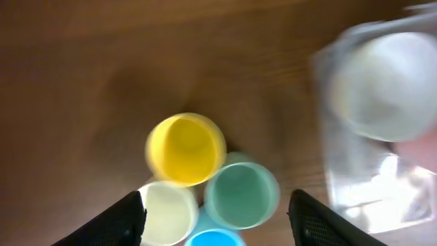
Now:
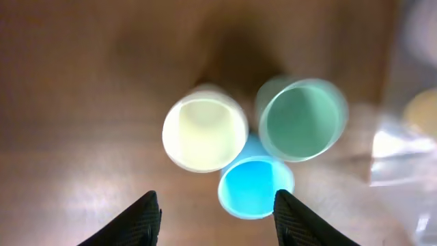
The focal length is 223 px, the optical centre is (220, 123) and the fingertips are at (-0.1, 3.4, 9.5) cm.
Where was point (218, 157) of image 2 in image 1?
[172, 232]
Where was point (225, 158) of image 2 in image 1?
[181, 234]
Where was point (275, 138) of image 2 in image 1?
[224, 210]
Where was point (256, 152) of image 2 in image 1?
[209, 226]
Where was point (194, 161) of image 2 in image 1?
[154, 237]
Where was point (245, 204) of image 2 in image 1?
out of view
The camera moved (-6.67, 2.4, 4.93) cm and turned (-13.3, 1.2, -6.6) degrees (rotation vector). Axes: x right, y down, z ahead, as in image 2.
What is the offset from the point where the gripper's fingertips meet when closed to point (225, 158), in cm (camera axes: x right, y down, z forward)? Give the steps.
In image 1: (181, 234)
Lens distortion: small
Without the rotation = (181, 234) rotated by (13.3, -1.2, 6.6) degrees = (171, 171)
Shift in x = 171 - 225 = -54 px
Pixels from centre = 171 - 220 = -49 px
Depth = (focal length * move right - pixels from centre * move ahead) / shift = (223 * (-6.67) - (-49) * 4.93) / (-54) = (-1487.41 - (-241.57)) / (-54) = -1245.84 / (-54) = 23.1 cm
Right of the camera = (x - centre x) * depth / focal length = (225 - 220) * 23.1 / 223 = 0.5 cm
Down from the camera = (y - centre y) * depth / focal length = (158 - 123) * 23.1 / 223 = 3.6 cm
From the fingertips = (right, down, depth) - fingertips = (0.5, 3.6, 23.1) - (-0.1, 3.4, 9.5) = (0.6, 0.2, 13.6) cm
Between the fingers? no
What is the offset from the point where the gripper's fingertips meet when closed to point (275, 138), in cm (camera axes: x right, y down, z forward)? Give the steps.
In image 1: (224, 210)
Lens distortion: small
Without the rotation = (224, 210) rotated by (13.3, -1.2, 6.6) degrees = (213, 154)
Shift in x = 213 - 275 = -62 px
Pixels from centre = 213 - 220 = -7 px
Depth = (focal length * move right - pixels from centre * move ahead) / shift = (223 * (-6.67) - (-7) * 4.93) / (-62) = (-1487.41 - (-34.51)) / (-62) = -1452.9 / (-62) = 23.4 cm
Right of the camera = (x - centre x) * depth / focal length = (275 - 220) * 23.4 / 223 = 5.8 cm
Down from the camera = (y - centre y) * depth / focal length = (138 - 123) * 23.4 / 223 = 1.6 cm
From the fingertips = (right, down, depth) - fingertips = (5.8, 1.6, 23.4) - (-0.1, 3.4, 9.5) = (5.9, -1.8, 13.9) cm
Between the fingers? no
